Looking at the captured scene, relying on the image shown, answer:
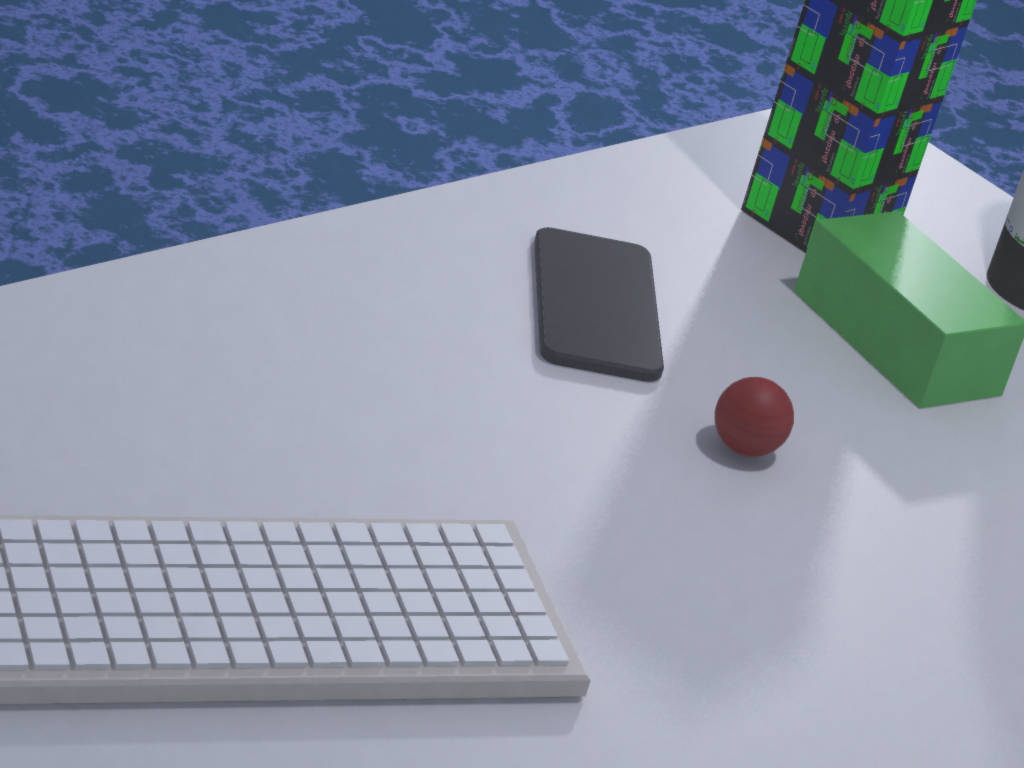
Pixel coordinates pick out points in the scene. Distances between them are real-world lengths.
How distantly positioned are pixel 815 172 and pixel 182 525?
57.8 centimetres

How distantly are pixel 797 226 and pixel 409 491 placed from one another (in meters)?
0.434

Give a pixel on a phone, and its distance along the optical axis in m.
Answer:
(597,305), 1.773 m

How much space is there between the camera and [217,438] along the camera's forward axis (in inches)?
62.15

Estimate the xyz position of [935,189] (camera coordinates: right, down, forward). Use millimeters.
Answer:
(288, -132, 2029)

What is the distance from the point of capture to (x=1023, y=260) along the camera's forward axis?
1898 millimetres

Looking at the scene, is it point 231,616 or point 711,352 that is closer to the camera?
point 231,616

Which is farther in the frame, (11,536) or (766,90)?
(766,90)

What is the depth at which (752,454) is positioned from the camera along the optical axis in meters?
1.671

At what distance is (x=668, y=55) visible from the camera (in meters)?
3.763

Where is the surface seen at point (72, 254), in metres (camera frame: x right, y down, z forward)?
(-0.446, -0.131, 3.031)

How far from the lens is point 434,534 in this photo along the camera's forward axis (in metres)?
1.519

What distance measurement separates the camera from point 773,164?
1908 millimetres

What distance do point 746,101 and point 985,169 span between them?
307 mm

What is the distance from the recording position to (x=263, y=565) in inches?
57.68

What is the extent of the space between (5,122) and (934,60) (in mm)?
1600

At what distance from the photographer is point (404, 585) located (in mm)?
1476

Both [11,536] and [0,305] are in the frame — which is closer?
[11,536]
